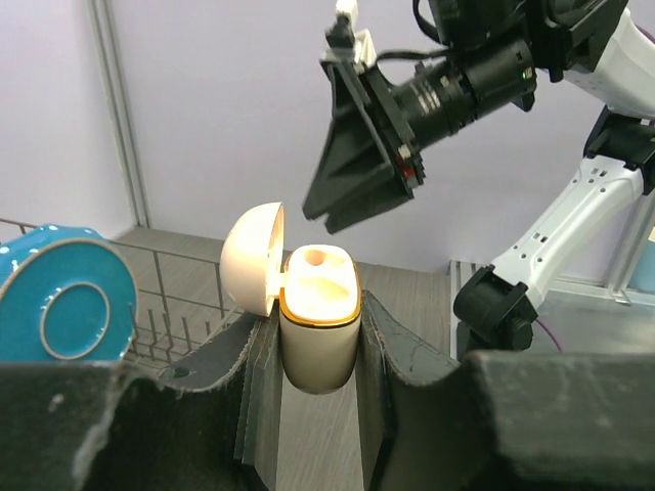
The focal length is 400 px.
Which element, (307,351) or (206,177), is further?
(206,177)

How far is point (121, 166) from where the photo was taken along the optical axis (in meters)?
0.894

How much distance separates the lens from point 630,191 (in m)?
0.457

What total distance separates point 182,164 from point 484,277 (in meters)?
0.682

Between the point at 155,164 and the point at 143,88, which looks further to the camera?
the point at 155,164

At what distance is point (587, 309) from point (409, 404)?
77.9 cm

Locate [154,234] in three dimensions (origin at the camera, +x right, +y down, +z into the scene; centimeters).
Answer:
(-38.8, -2.9, 89.1)

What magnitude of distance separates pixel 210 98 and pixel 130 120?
0.675ft

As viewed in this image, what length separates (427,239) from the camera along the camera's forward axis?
2.670ft

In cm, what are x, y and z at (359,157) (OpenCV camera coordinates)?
(2.4, -6.9, 30.6)

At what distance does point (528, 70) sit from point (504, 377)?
32.9 cm

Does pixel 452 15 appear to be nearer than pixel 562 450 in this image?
No

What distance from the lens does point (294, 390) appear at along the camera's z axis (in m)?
0.513

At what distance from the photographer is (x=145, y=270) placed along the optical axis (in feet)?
2.483

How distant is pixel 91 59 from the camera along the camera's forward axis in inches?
30.63

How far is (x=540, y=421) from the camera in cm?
3.1

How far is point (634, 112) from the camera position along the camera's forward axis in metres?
0.444

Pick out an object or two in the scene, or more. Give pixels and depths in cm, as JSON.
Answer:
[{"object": "cream charging case", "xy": [319, 317], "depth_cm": 10.1}]
